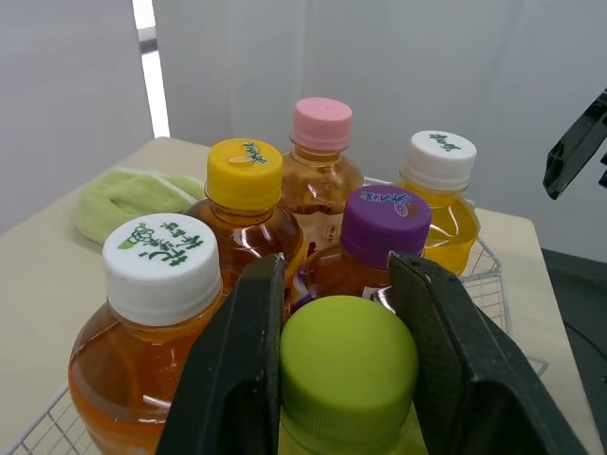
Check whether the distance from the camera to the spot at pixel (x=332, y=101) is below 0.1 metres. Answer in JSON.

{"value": false}

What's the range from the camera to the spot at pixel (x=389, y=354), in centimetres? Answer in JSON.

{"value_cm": 7.5}

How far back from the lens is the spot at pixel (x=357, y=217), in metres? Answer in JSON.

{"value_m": 0.126}

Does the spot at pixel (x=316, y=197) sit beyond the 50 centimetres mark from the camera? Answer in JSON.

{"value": false}

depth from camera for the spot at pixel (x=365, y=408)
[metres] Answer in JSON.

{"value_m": 0.066}

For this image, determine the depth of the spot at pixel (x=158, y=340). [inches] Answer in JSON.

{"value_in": 4.4}

